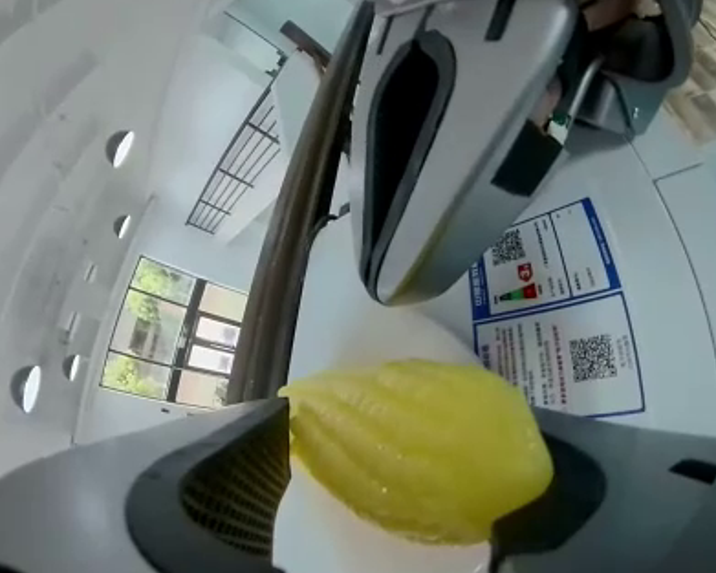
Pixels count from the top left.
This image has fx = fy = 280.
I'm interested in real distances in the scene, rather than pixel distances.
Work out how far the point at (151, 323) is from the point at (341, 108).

approximately 7.42 m

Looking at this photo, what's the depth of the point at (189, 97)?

approximately 3.48 m

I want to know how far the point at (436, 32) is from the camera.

approximately 0.07 m

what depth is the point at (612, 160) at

approximately 0.10 m

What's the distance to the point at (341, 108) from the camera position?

approximately 0.52 m

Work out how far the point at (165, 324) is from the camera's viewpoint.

approximately 6.08 m

